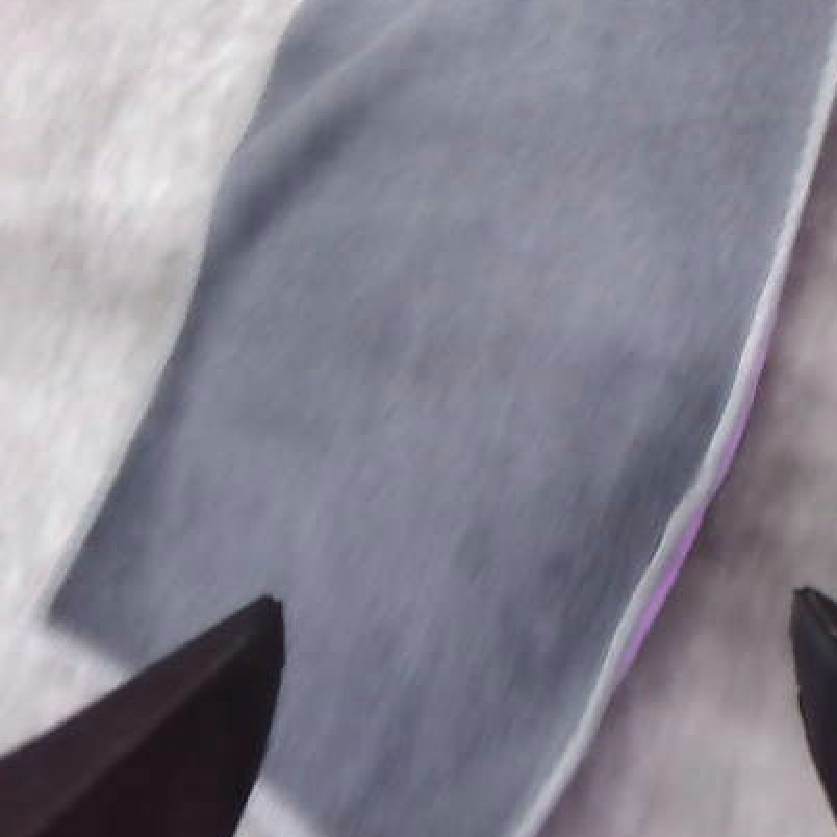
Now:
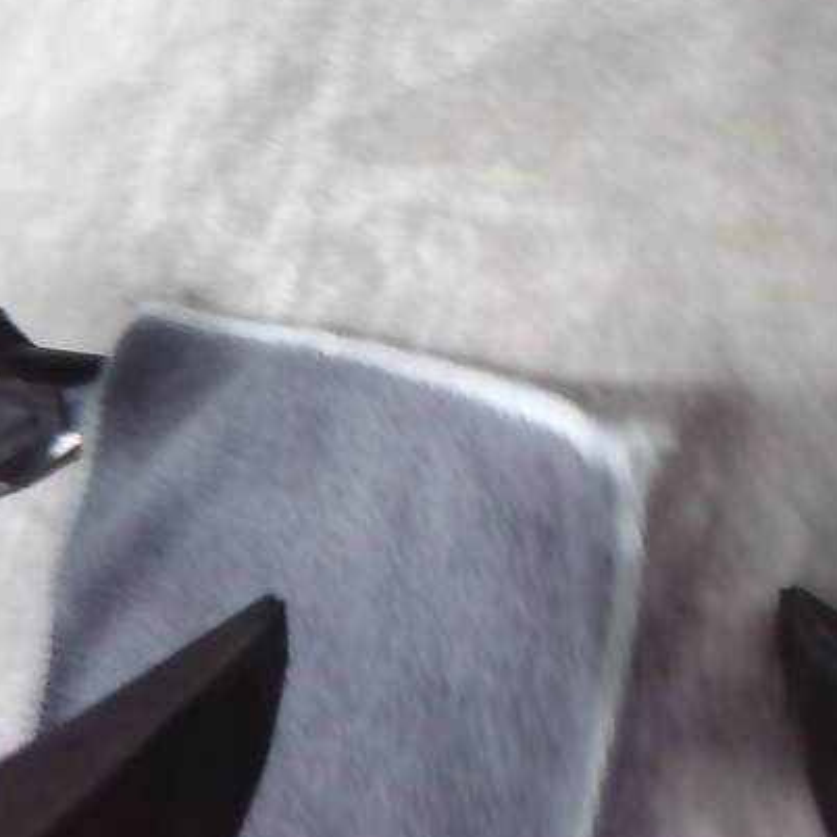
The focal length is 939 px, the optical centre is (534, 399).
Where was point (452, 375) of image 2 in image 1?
out of view
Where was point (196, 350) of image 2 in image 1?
[360, 5]
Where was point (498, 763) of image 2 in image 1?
[716, 149]
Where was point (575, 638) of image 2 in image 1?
[785, 50]
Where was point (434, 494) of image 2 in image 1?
[642, 14]
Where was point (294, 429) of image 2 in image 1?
[485, 22]
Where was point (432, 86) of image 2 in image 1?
out of view
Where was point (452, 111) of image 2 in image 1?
out of view
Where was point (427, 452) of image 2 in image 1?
out of view
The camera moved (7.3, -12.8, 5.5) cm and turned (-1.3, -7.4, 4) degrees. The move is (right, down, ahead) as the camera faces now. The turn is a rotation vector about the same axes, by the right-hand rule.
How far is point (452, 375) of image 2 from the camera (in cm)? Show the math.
In image 1: out of view, so can't triangulate
Estimated depth ≈ 18.9 cm
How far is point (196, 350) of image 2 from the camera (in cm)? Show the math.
In image 1: (360, 5)
Lens distortion: small
Corrected for the turn = (360, 5) rotated by (1.3, 7.4, -4) degrees = (455, -4)
Shift in y = -4 − 350 = -354 px
Pixels from centre = -4 − 399 = -403 px
Depth = (focal length × move down − pixels from centre × move ahead) / shift = (939 × (-12.8) − (-403) × 5.5) / (-354) = (-12019.2 − (-2216.5)) / (-354) = -9802.7 / (-354) = 27.7 cm
